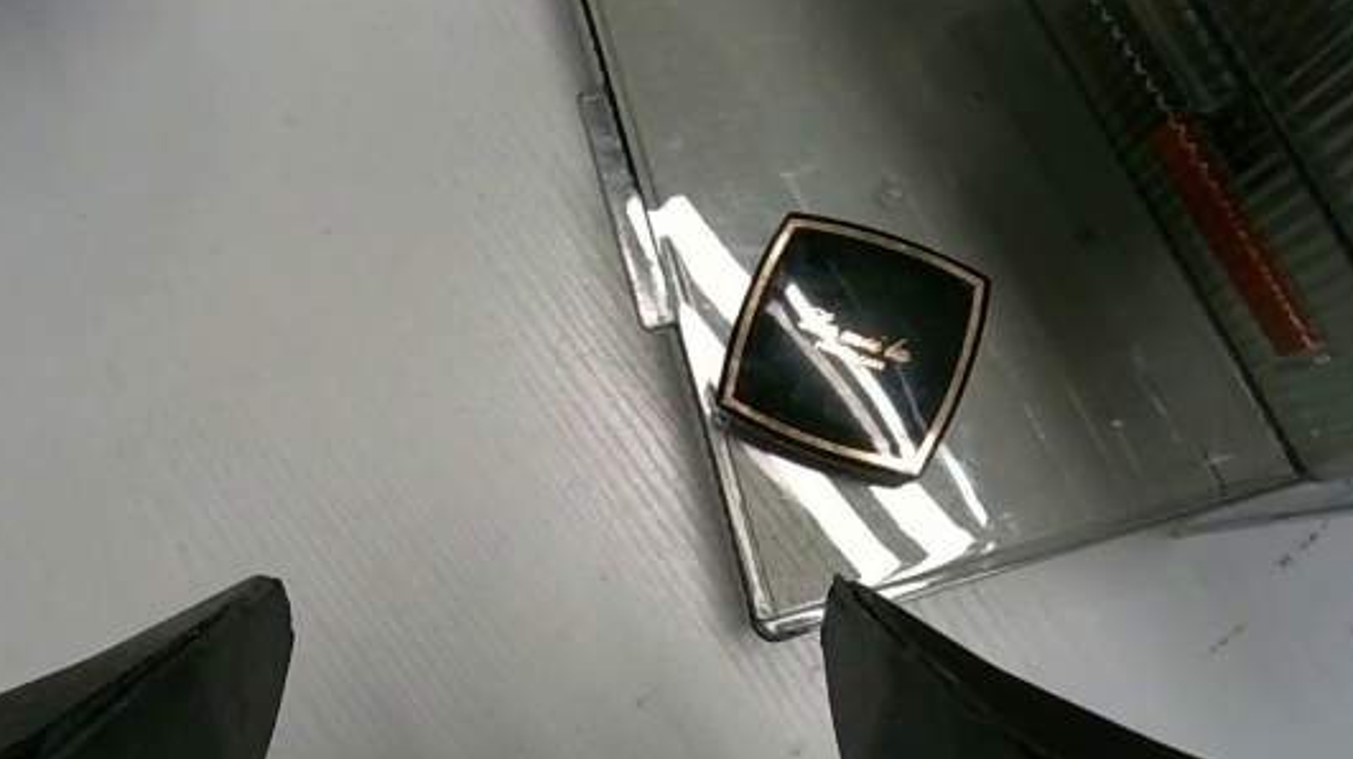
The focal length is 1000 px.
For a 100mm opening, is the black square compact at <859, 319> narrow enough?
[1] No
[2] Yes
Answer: 2
